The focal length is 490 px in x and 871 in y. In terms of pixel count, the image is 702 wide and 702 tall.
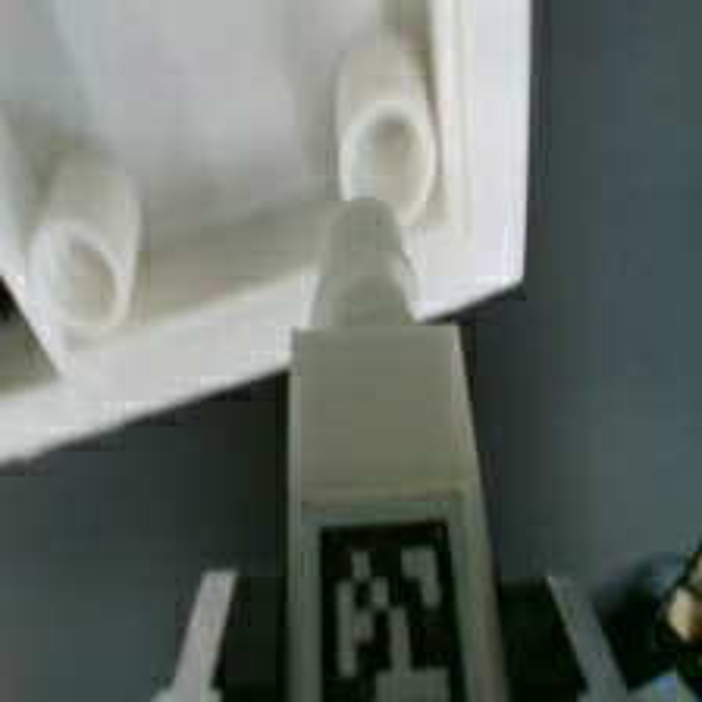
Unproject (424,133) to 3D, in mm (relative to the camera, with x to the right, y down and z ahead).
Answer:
(23, -41, 169)

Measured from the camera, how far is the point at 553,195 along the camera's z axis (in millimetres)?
212

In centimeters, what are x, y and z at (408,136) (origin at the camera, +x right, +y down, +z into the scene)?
(1.9, -4.1, 17.4)

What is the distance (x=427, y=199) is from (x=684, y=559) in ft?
0.947

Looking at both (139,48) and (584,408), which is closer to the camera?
(139,48)

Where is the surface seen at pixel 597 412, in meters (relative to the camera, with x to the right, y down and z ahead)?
(0.133, 0.021, 0.274)

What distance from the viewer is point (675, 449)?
293 mm

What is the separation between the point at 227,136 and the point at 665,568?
339mm

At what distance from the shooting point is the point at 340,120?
0.585ft

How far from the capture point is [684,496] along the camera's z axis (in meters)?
0.314

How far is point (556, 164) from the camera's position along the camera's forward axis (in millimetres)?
206

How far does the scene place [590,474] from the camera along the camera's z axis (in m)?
0.298

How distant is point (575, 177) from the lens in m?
0.209

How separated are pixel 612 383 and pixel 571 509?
0.065m

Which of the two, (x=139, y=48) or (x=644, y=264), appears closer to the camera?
(x=139, y=48)

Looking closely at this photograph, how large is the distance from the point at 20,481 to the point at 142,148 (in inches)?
5.95

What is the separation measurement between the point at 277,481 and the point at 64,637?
0.176 metres

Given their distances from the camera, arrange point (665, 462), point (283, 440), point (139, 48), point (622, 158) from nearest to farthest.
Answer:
1. point (139, 48)
2. point (622, 158)
3. point (283, 440)
4. point (665, 462)

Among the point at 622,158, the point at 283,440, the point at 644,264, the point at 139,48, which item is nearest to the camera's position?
the point at 139,48

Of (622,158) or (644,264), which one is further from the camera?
(644,264)

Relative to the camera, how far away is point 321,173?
19.6cm

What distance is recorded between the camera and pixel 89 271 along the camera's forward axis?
0.620 ft

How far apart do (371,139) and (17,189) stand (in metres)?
0.132
